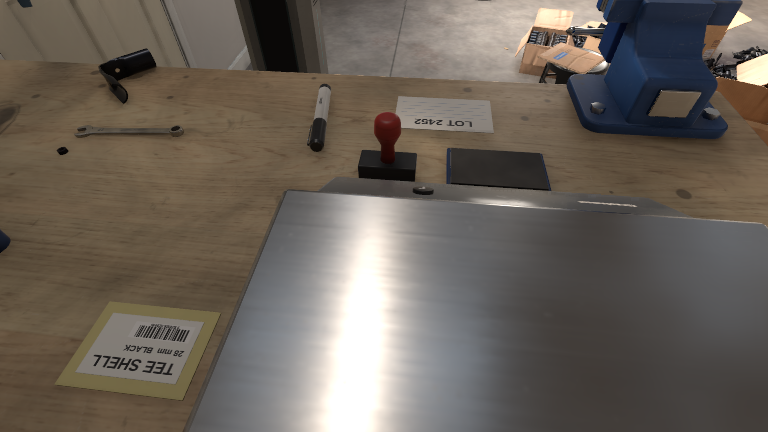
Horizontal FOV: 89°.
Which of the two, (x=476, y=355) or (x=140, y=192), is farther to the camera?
(x=140, y=192)

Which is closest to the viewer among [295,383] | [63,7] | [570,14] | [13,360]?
[295,383]

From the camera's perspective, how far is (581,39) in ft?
8.743

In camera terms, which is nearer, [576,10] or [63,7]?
[63,7]

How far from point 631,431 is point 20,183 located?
60.0 cm

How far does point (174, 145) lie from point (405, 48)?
2.471m

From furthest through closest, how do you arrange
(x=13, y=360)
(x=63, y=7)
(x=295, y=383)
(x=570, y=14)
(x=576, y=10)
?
(x=576, y=10) > (x=570, y=14) > (x=63, y=7) > (x=13, y=360) > (x=295, y=383)

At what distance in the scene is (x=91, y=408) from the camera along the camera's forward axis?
0.278 m

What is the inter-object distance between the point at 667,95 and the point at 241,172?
49.3cm

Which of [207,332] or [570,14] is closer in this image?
[207,332]

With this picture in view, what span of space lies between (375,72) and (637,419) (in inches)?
98.28

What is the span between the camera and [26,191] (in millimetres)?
433

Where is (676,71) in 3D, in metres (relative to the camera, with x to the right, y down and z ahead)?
(0.335, -0.166, 0.449)

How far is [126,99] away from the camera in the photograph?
552mm

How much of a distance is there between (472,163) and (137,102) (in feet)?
1.560

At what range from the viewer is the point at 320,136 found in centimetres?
46.7

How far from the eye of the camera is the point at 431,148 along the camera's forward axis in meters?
0.475

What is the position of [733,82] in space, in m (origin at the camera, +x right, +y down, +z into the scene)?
(1.593, -0.608, 1.784)

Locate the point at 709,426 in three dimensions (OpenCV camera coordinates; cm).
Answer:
(14.2, 9.2, 17.0)

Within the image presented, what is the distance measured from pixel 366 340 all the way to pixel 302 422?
0.047m

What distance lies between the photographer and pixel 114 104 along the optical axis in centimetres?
55.3

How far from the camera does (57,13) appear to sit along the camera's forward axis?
1.249 metres

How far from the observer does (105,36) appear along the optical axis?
4.707 ft
